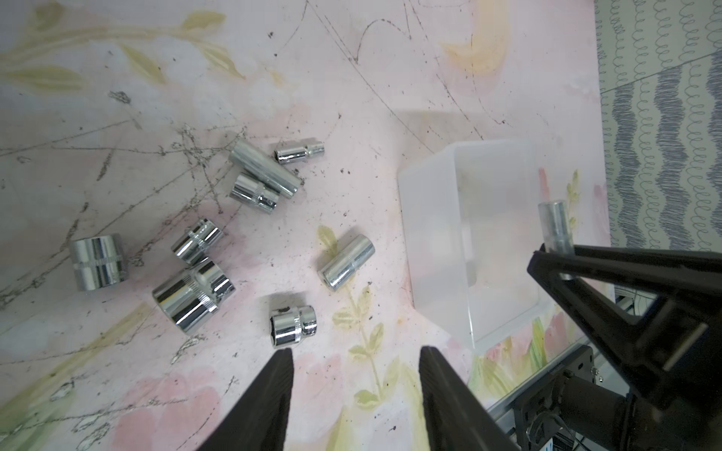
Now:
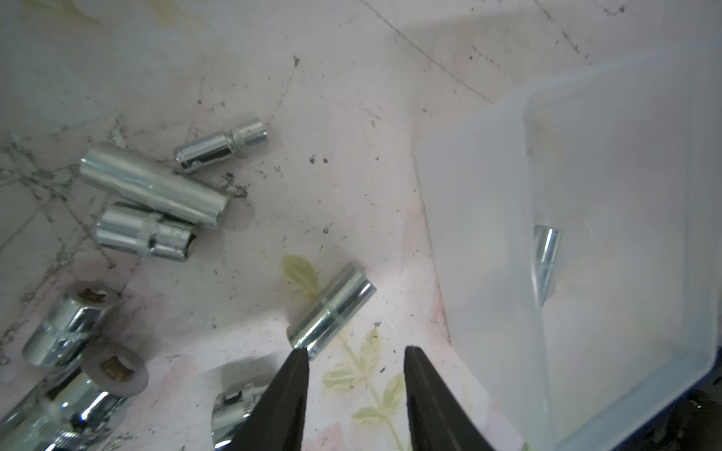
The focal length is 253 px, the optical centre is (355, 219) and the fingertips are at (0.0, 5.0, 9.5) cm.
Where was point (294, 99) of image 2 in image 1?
[336, 135]
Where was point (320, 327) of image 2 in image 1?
[344, 268]
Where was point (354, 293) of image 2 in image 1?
[365, 250]
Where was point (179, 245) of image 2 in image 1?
[272, 203]
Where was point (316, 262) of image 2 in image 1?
[337, 234]
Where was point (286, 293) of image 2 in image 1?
[317, 250]
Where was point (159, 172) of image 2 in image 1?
[269, 160]
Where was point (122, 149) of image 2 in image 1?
[250, 144]
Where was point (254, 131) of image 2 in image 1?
[318, 147]
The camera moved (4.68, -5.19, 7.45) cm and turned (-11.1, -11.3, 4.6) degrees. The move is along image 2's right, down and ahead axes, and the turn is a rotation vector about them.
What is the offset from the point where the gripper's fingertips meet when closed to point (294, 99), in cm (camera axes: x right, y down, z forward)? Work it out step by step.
Same point in image 1: (336, 135)
Lens distortion: small
Without the rotation = (336, 135) rotated by (11.1, 11.3, -4.6) degrees = (377, 76)
Disparity in x = 377 − 294 = 83 px
Pixels from centre = 377 − 355 = 22 px
Depth = (focal length × move right − pixels from centre × move ahead) ÷ disparity = (253 × 4.68 − 22 × 7.45) ÷ 83 = (1184.04 − 163.9) ÷ 83 = 1020.14 ÷ 83 = 12.3 cm
Right of the camera ≈ -3.0 cm
Down from the camera ≈ -5.5 cm
Offset = (right, down, depth) − fingertips = (-3.0, -5.5, 12.3) − (0.0, 5.0, 9.5) = (-3.0, -10.5, 2.8) cm
Between the fingers? no
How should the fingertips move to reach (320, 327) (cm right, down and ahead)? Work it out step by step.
Same point in image 1: (344, 268)
Lens distortion: small
Without the rotation = (344, 268) rotated by (11.1, 11.3, -4.6) degrees = (396, 217)
Disparity in y = 217 − 327 = -110 px
Pixels from centre = 217 − 219 = -2 px
Depth = (focal length × move down − pixels from centre × move ahead) ÷ disparity = (253 × (-5.19) − (-2) × 7.45) ÷ (-110) = (-1313.07 − (-14.9)) ÷ (-110) = -1298.17 ÷ (-110) = 11.8 cm
Right of the camera ≈ -1.6 cm
Down from the camera ≈ 4.7 cm
Offset = (right, down, depth) − fingertips = (-1.6, 4.7, 11.8) − (0.0, 5.0, 9.5) = (-1.6, -0.3, 2.3) cm
Between the fingers? no
